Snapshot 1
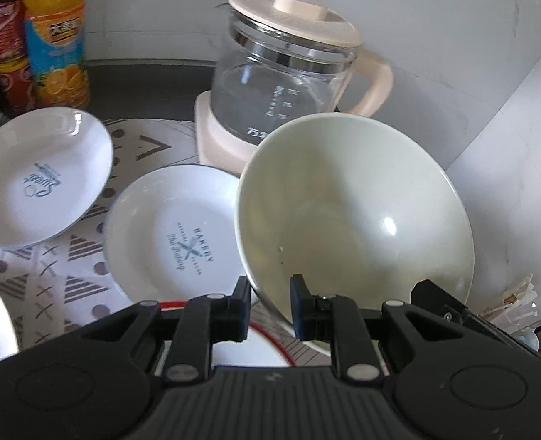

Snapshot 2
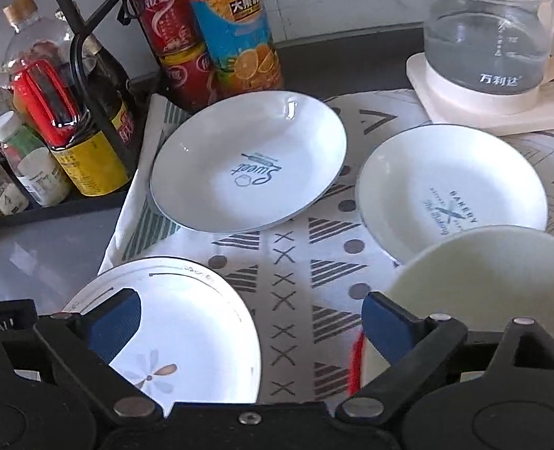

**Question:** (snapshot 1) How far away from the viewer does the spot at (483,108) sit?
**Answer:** approx. 0.661 metres

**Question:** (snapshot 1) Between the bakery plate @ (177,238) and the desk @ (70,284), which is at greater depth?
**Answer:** the bakery plate

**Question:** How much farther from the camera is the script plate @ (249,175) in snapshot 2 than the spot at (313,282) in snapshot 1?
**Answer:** 0.206 metres

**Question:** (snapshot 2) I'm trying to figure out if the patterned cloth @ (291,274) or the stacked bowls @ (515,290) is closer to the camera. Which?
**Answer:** the stacked bowls

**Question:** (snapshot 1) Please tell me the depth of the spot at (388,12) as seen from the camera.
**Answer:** approx. 0.401 metres

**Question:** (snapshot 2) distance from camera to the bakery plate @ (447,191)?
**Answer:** approx. 0.340 metres

